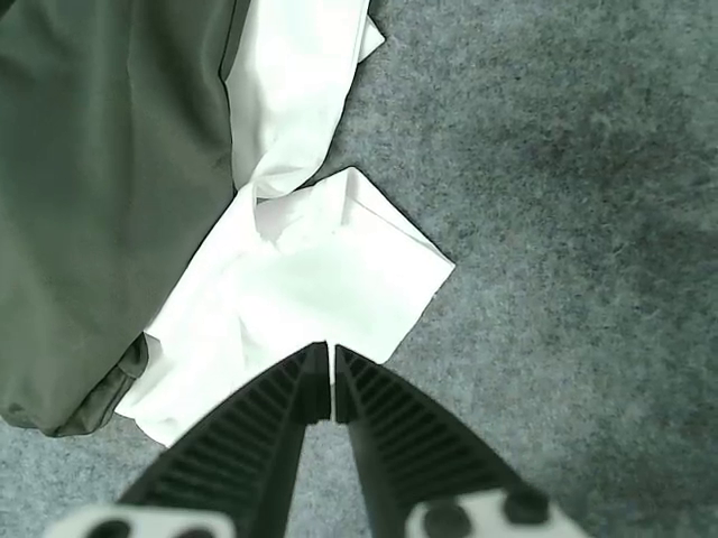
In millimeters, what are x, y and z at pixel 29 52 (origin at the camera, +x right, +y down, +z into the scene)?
(-135, -90, 209)

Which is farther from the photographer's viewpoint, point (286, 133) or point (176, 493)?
point (286, 133)

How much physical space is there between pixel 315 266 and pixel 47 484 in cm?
20.5

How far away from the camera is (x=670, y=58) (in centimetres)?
22.3

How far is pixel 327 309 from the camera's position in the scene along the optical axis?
0.771 ft

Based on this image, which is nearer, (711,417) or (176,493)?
(176,493)

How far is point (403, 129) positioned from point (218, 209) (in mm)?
94

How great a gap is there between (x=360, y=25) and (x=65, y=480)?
0.935 feet

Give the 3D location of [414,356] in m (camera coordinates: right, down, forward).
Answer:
(0.029, 0.043, 0.251)

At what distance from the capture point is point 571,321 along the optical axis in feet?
0.790

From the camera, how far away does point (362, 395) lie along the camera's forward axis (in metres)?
0.111

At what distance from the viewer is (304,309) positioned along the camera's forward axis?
0.232m

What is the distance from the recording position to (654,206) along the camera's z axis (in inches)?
9.09

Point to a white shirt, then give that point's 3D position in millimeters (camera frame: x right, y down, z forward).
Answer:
[304, 281], at (-24, 5, 231)

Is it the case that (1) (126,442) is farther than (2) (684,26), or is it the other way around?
(1) (126,442)

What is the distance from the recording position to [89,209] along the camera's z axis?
21.1cm

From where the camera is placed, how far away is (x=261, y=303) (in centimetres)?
22.6

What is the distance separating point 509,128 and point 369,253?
87mm

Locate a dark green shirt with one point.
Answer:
(102, 191)
